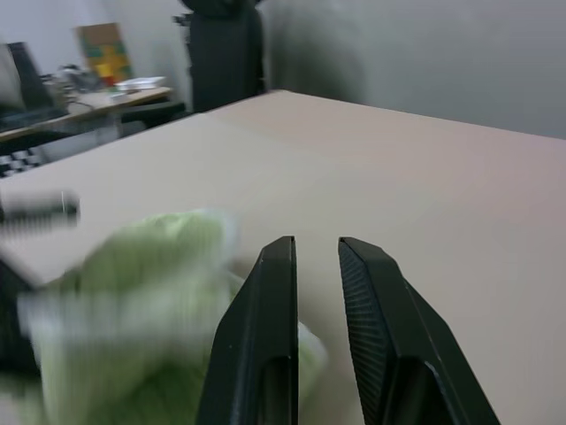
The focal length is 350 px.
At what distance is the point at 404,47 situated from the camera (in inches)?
32.20

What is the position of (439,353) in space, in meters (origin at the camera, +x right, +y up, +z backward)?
(0.028, -0.025, -0.060)

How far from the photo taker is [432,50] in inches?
31.57

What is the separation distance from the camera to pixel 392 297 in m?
0.068

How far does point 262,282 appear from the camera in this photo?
0.071 m

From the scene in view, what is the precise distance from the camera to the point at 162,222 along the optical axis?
227 mm

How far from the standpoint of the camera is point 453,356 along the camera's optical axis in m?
0.060

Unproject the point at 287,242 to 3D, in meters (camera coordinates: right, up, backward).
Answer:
(0.002, -0.008, -0.092)

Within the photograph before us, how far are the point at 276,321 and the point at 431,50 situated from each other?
910 millimetres

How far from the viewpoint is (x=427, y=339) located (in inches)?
2.42

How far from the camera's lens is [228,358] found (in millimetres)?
59

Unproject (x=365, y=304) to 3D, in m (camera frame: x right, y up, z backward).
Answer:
(0.018, -0.019, -0.072)

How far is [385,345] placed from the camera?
0.061 m

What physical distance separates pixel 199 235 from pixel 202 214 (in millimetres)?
17
